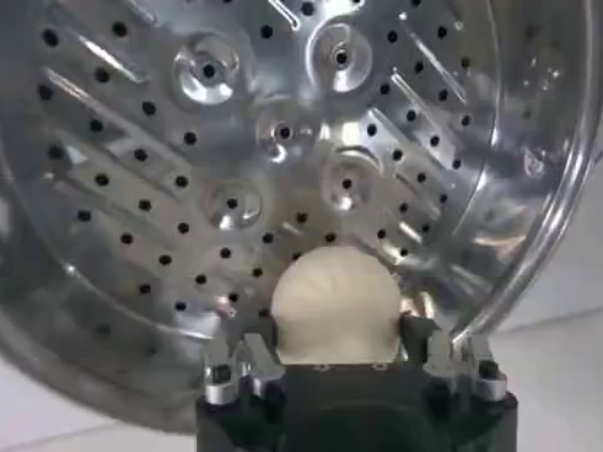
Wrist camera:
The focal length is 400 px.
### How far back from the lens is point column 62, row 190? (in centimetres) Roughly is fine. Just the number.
22

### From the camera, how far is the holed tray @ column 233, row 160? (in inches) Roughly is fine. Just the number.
9

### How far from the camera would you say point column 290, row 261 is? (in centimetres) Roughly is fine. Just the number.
26

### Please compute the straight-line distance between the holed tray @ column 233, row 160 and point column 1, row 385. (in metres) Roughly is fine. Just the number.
0.35

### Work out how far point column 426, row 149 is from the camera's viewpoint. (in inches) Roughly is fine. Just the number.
10

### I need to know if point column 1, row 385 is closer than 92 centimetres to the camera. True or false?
true

